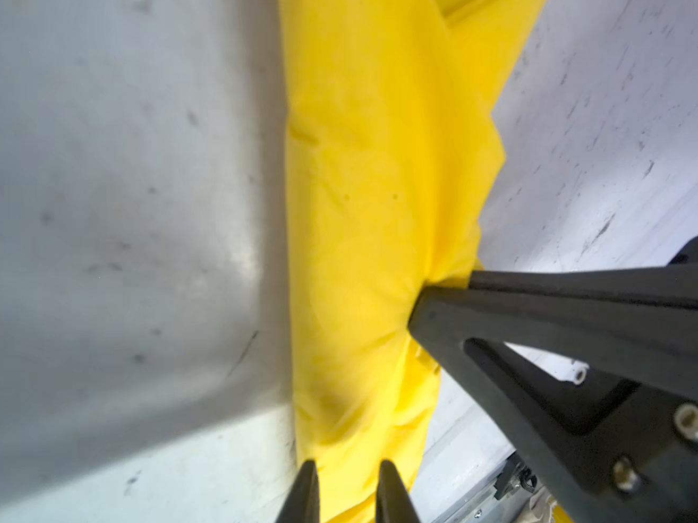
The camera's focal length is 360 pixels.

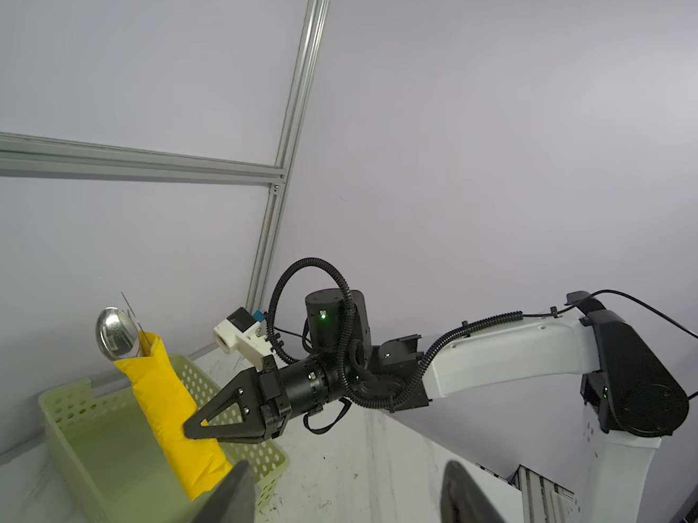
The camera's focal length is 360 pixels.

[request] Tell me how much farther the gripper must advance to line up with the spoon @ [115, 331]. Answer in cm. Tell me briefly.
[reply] 26.4 cm more.
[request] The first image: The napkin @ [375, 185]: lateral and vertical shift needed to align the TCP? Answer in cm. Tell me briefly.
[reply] 0.6 cm right and 7.2 cm up, then it's aligned.
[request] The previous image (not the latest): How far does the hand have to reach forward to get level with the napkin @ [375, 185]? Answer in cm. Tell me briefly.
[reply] 0.8 cm from the fingertips.
